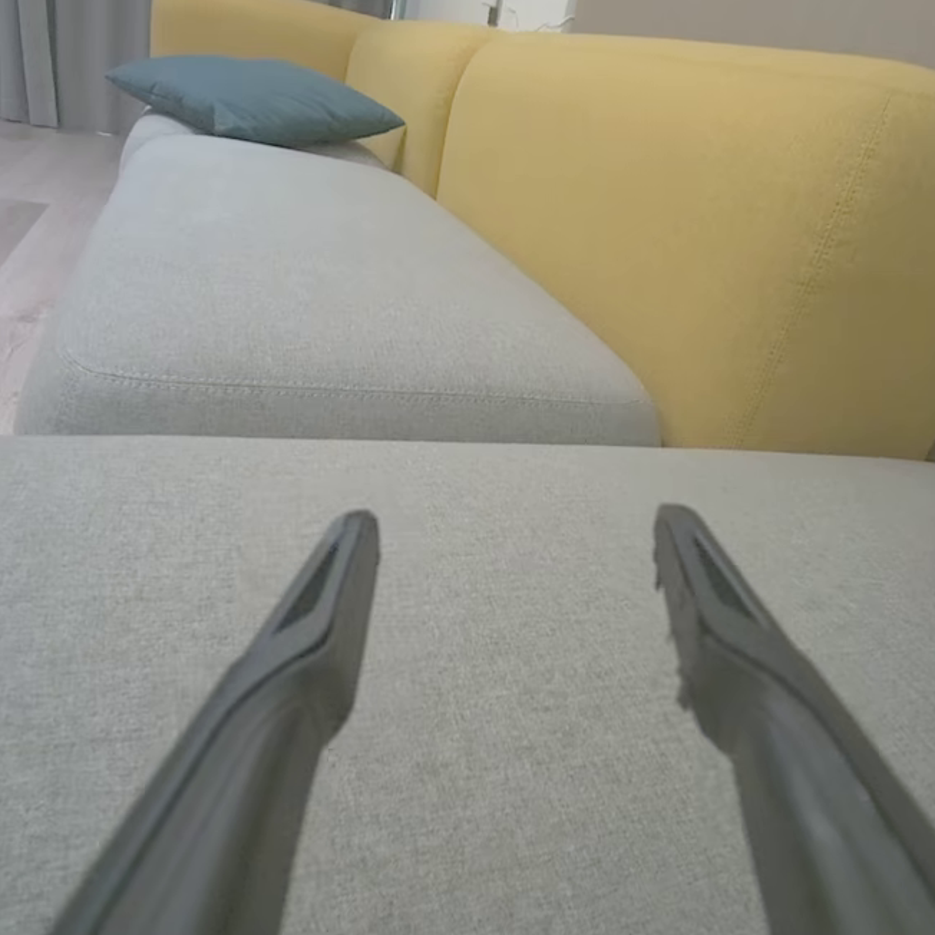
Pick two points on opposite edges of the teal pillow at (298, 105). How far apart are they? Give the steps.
Physical span ≈ 64.3 cm
Opposite edges: (111, 80), (400, 119)
Span in the image = sqrt((400 - 111)^2 + (119 - 80)^2) = 292 px
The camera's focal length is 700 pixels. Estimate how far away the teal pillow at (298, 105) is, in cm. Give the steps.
Distance = focal length * physical span / span in the image = 700 * 64.3 / 292 = 154.1 cm
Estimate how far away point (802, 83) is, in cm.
65.1
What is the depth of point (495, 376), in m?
0.64
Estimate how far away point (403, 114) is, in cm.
173.8
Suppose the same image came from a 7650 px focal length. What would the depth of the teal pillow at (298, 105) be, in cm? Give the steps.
Distance = focal length * physical span / span in the image = 7650 * 64.3 / 292 = 1684.6 cm
